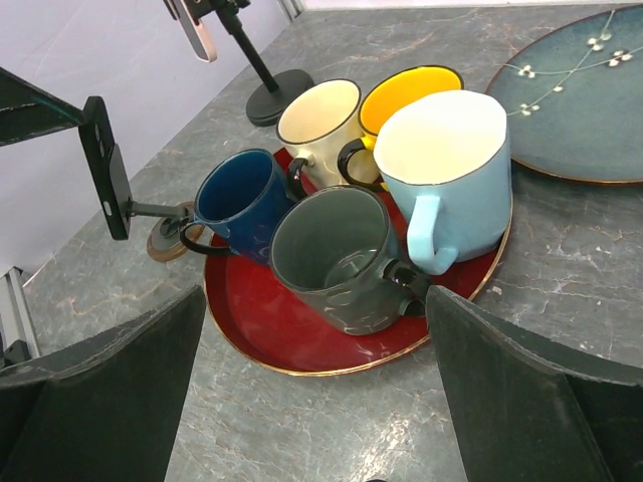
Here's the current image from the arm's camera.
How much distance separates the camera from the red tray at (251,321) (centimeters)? 37.1
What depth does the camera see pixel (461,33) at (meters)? 0.495
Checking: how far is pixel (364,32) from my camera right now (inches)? 23.8
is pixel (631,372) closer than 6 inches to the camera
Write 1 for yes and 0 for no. 1
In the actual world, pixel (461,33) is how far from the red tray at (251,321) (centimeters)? 43.7
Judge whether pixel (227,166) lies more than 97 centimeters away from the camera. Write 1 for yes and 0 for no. 0
